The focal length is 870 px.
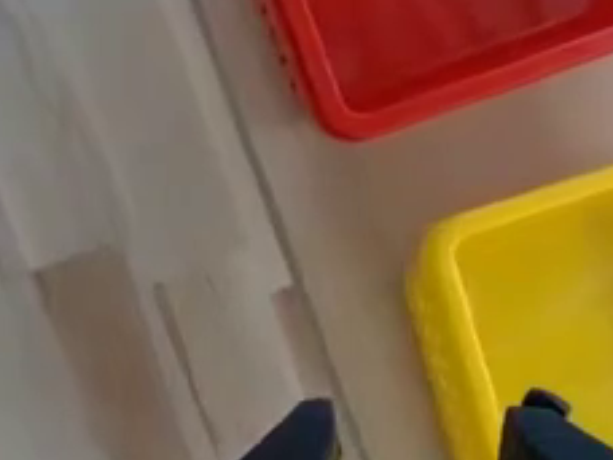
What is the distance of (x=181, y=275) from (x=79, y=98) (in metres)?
0.087

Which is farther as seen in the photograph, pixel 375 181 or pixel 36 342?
pixel 36 342

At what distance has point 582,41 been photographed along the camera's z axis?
19.8cm

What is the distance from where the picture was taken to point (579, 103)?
0.267m

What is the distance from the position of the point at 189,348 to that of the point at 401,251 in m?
0.157

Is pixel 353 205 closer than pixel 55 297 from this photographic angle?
Yes

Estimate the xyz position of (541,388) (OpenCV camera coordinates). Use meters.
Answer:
(0.069, 0.047, 0.252)

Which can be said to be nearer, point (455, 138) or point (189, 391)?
point (455, 138)

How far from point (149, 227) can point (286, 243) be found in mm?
146

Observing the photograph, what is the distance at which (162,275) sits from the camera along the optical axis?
0.379 metres

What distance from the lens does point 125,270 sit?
1.229 feet

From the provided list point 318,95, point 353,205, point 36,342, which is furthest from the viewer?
point 36,342

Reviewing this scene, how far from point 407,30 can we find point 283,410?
19.5cm

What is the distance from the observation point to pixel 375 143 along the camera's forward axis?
0.820 feet

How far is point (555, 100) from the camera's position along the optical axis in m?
0.264

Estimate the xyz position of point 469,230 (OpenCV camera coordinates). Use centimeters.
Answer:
(3.6, 0.0, 19.2)

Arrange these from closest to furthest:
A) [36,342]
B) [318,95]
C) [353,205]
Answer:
[318,95], [353,205], [36,342]

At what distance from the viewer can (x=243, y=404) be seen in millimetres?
382

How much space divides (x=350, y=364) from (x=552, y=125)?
9.5 cm

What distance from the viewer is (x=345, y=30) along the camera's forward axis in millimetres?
249

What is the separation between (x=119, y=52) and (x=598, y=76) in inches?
8.16

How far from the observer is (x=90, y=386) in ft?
1.201

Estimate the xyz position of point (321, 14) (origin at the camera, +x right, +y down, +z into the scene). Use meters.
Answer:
(0.004, -0.060, 0.247)
